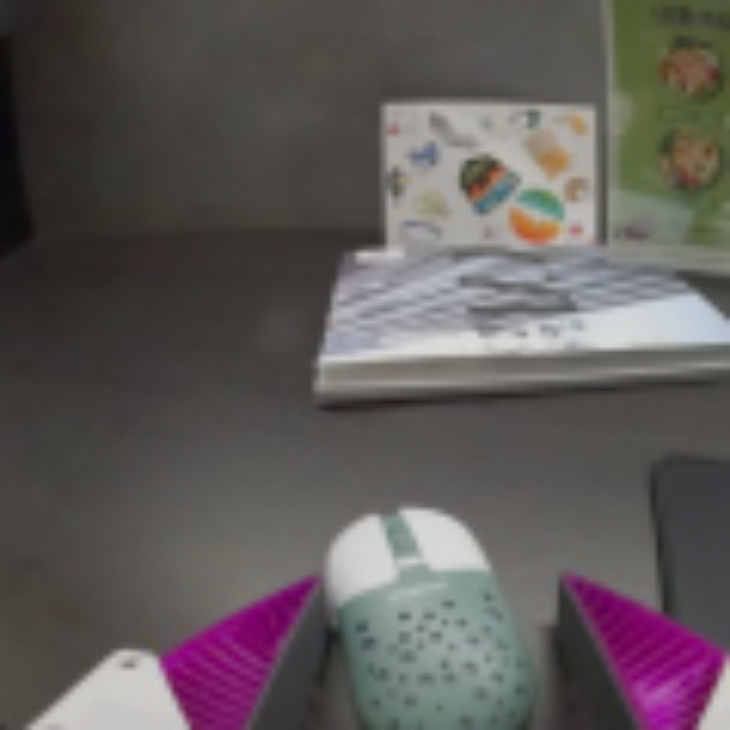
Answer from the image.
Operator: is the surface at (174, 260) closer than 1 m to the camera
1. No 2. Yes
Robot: 2. Yes
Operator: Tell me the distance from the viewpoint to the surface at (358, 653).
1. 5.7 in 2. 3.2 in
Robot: 1. 5.7 in
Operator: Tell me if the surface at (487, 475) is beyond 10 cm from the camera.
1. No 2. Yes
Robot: 2. Yes
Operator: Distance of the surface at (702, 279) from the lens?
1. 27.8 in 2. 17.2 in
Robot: 2. 17.2 in
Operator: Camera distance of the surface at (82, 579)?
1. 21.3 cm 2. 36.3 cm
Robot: 1. 21.3 cm
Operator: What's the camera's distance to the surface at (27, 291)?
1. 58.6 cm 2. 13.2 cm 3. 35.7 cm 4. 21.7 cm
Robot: 1. 58.6 cm
